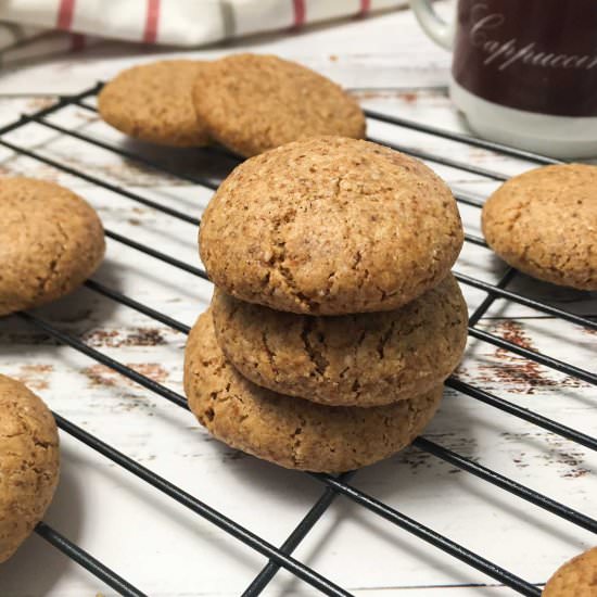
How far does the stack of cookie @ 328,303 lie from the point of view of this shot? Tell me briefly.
Estimated at 29.0 centimetres.
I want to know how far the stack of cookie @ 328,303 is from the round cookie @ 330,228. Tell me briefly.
1.8 centimetres or so.
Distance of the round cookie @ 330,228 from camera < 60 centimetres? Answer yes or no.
yes
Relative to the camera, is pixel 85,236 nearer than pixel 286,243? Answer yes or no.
no
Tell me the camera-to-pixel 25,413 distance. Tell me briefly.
About 31.8 centimetres from the camera.
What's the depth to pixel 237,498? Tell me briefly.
Its depth is about 33.0 centimetres.
